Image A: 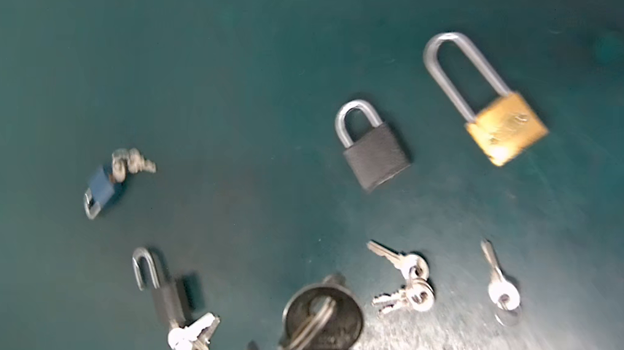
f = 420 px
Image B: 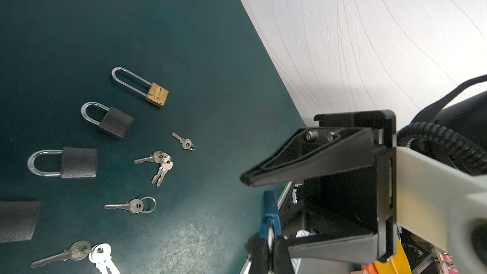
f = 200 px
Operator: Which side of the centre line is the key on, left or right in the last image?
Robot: left
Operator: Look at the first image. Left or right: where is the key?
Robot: right
